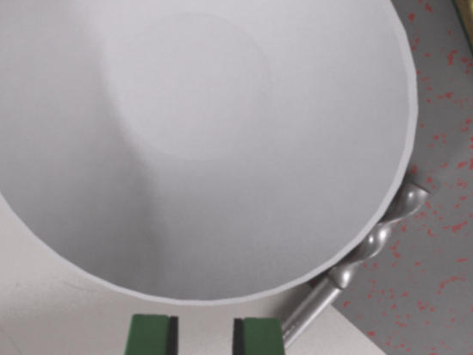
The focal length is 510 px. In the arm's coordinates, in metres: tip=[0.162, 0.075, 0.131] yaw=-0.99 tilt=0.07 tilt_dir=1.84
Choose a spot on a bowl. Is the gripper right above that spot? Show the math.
Bowl: pixel (189, 109)
Going straight down, the gripper lands at: (230, 115)
Error right in the picture ≈ -0.020 m
Error up in the picture ≈ 0.001 m
Picture right, in the arm's axes = (cos(yaw), sin(yaw)) = (cos(-0.99), sin(-0.99)) = (0.549, -0.836)
Picture up, in the arm's axes = (-sin(yaw), cos(yaw)) = (0.836, 0.549)
Move = error right * picture right + error up * picture up = -0.020 * (0.549, -0.836) + 0.001 * (0.836, 0.549) = (-0.010, 0.017) m
Goal = tip + move = (0.162, 0.075) + (-0.010, 0.017) = (0.152, 0.092) m
Distance to move = sqrt((-0.010)^2 + 0.017^2) = 0.01972 m
Lined up (within 0.02 m)? 0.01972 < 0.02, so yes
